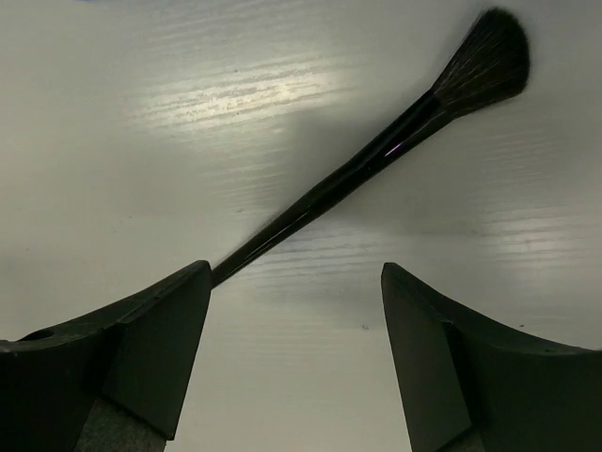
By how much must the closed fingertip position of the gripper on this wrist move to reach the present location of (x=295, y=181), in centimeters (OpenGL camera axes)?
(0.0, 3.8, -1.6)

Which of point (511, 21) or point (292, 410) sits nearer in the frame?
point (511, 21)

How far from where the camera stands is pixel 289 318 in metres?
0.196

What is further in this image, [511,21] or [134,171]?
[134,171]

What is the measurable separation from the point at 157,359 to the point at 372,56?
0.127 m

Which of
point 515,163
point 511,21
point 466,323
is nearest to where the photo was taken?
point 466,323

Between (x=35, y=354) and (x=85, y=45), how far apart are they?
152 mm

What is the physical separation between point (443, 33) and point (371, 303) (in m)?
0.121

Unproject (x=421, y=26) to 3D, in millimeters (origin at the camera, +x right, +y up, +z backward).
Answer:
(41, 72, -134)

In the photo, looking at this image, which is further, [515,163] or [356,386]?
[356,386]

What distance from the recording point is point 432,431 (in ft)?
0.291

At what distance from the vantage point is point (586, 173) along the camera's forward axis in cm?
14.2

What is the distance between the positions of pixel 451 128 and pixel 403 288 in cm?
7.0

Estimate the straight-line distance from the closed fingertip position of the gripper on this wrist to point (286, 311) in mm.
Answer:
53

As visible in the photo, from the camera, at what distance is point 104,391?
7.4cm

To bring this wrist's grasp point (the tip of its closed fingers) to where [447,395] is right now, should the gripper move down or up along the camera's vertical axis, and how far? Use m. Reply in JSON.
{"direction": "down", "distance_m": 0.018}

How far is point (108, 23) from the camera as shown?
0.153 meters

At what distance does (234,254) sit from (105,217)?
7.3 centimetres

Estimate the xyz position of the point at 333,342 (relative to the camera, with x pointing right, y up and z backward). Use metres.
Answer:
(0.013, -0.063, -0.197)

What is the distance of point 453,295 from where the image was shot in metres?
0.173

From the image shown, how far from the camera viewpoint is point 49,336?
0.075 metres

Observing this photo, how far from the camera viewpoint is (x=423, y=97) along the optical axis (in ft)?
0.458

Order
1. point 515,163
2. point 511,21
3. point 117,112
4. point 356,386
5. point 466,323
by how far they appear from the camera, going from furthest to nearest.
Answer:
point 356,386
point 117,112
point 515,163
point 511,21
point 466,323

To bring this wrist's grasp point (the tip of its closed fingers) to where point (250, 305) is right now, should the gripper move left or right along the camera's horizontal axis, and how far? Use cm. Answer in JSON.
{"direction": "left", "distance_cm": 2.5}

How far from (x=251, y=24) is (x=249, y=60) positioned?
1.3 centimetres

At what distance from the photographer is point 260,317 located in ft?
0.654

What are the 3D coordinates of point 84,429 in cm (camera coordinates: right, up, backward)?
(-4.3, -3.9, -7.0)
